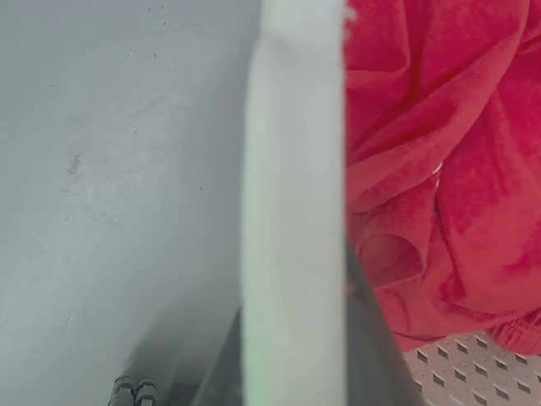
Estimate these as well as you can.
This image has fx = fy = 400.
the spot at pixel (371, 177) distance to camera (inches):
6.2
proximity winner the spot at pixel (389, 45) vs the spot at pixel (526, 328):
spot at pixel (389, 45)
the spot at pixel (371, 177) ↔ the spot at pixel (440, 289) distance (inches):
2.9
which farther the spot at pixel (440, 289) or the spot at pixel (458, 39):
spot at pixel (440, 289)
